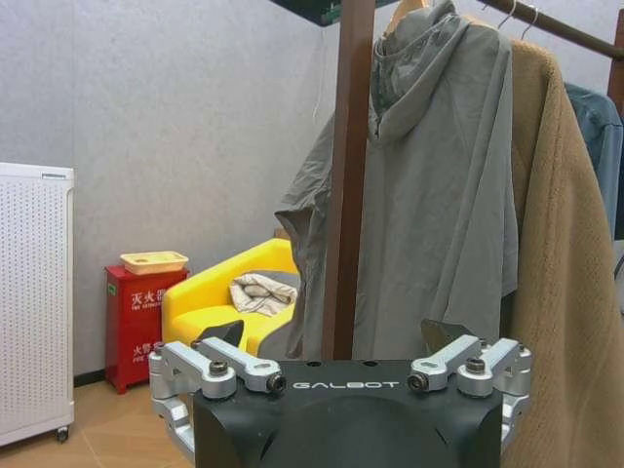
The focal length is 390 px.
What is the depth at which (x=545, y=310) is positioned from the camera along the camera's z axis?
0.429 meters

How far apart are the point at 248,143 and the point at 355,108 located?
1996 millimetres

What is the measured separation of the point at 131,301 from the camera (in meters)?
1.725

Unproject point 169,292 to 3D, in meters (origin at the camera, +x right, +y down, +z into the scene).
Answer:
(-0.666, 0.242, 1.763)

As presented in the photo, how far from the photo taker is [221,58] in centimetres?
222.7

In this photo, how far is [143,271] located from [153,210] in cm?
45.0

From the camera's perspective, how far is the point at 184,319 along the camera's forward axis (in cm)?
174.0

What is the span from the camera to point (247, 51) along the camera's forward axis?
2337 millimetres

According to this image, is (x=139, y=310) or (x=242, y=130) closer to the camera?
(x=139, y=310)

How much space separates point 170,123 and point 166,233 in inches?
23.68

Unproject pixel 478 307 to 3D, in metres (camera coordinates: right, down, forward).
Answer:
(0.181, 0.075, 0.422)

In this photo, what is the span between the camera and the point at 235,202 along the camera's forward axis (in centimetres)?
242.4

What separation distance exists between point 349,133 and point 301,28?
7.999ft

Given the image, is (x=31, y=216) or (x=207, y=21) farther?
(x=207, y=21)

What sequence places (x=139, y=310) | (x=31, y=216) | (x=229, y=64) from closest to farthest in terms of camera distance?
(x=31, y=216) → (x=139, y=310) → (x=229, y=64)

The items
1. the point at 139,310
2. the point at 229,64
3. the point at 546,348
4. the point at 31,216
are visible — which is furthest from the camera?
the point at 229,64

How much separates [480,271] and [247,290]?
167.1cm

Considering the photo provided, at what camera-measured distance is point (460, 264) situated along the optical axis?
0.426 meters

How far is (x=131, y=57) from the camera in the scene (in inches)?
74.52

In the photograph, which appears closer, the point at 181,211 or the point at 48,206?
the point at 48,206

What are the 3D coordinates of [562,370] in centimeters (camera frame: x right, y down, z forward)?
(27.9, 14.8, 42.8)

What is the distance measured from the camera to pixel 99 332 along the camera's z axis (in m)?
1.911

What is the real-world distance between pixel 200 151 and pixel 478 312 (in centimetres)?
206.5
